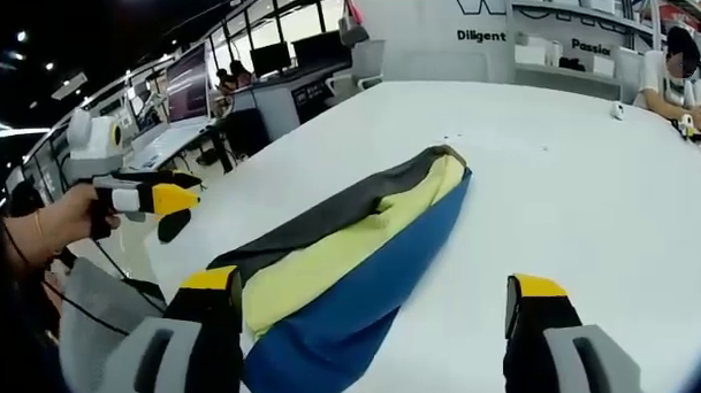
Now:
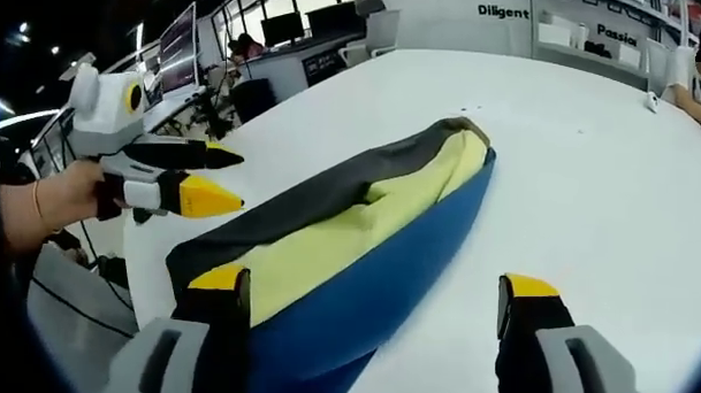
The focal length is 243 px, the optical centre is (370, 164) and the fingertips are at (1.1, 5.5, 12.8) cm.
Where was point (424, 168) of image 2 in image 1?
[418, 185]
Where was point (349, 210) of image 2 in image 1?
[366, 219]
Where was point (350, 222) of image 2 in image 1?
[368, 226]
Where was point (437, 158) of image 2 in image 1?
[428, 177]
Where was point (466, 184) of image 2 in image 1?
[450, 194]
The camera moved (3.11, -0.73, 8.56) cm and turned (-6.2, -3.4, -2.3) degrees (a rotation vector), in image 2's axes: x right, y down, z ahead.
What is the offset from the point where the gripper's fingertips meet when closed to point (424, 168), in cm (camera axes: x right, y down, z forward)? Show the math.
Same point in image 1: (418, 185)
Lens distortion: small
Without the rotation = (418, 185) rotated by (6.2, 3.4, 2.3) degrees = (433, 161)
Shift in x = 433 - 424 = 9 px, too small to triangulate
Depth by eye ~ 28.1 cm
Right of the camera ~ 6.4 cm
Down from the camera ~ 0.4 cm
Offset = (right, down, depth) - fingertips = (6.4, 0.4, 28.1) - (1.1, 5.5, 12.8) = (5.3, -5.1, 15.3) cm
Between the fingers? no
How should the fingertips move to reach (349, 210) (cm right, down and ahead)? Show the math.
Same point in image 1: (366, 219)
Lens distortion: small
Without the rotation = (366, 219) rotated by (6.2, 3.4, 2.3) degrees = (379, 192)
Shift in x = 379 - 349 = 30 px
Pixels from centre = 379 - 370 = 9 px
Depth = (focal length * move right - pixels from centre * move ahead) / shift = (243 * 3.11 - 9 * 8.56) / 30 = (755.73 - 77.04) / 30 = 678.69 / 30 = 22.6 cm
Right of the camera = (x - centre x) * depth / focal length = (349 - 370) * 22.6 / 243 = -2.0 cm
Down from the camera = (y - centre y) * depth / focal length = (210 - 164) * 22.6 / 243 = 4.3 cm
Offset = (right, down, depth) - fingertips = (-2.0, 4.3, 22.6) - (1.1, 5.5, 12.8) = (-3.1, -1.2, 9.8) cm
Between the fingers? no
